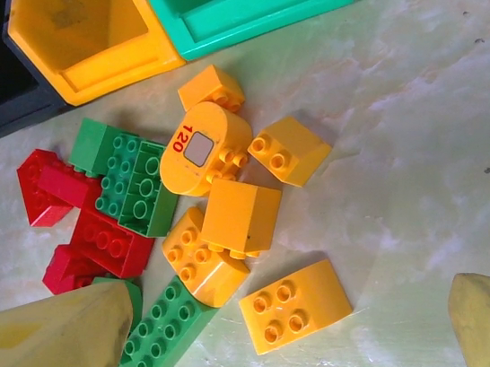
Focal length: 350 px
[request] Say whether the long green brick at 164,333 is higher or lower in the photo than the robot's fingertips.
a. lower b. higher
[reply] a. lower
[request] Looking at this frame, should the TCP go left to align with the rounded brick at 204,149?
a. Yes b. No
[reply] a. Yes
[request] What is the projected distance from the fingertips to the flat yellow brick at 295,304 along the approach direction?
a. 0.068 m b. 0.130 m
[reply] a. 0.068 m
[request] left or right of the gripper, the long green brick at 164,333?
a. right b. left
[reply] b. left
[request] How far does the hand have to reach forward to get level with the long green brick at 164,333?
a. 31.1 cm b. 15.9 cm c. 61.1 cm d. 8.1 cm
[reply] d. 8.1 cm
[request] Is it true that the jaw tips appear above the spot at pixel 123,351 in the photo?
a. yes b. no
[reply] a. yes
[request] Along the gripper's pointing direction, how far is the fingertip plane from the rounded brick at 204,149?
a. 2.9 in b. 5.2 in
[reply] b. 5.2 in
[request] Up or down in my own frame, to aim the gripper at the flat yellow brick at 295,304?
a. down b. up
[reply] a. down
